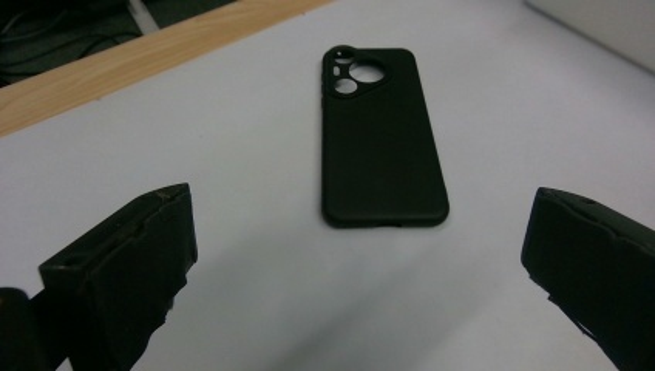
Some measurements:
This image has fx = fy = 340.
The physical width of the black phone case comes out to 7.5 cm.
The depth of the black phone case is 22.4 cm.
